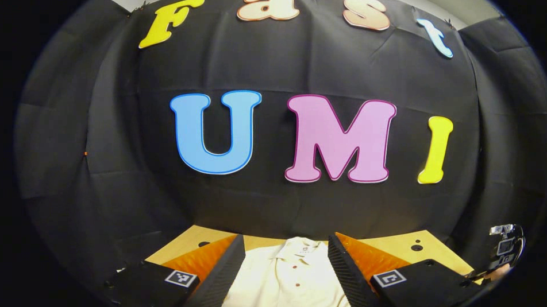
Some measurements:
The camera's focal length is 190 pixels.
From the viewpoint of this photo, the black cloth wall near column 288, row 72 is 52.9 centimeters away.
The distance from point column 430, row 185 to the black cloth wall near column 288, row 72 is 72.6 centimeters.
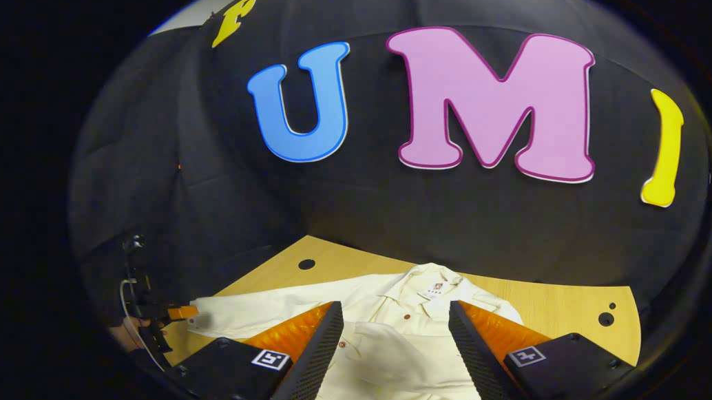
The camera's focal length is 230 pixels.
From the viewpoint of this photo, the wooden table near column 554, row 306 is 29.1 centimeters away.
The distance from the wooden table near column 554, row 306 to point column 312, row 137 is 72.7 centimeters.
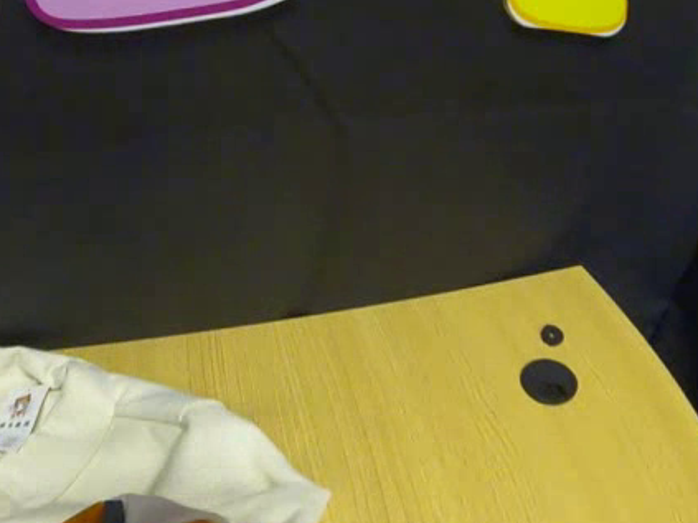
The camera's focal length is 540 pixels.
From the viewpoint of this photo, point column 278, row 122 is 33.7 centimeters away.
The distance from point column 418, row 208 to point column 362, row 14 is 19.2 centimeters.
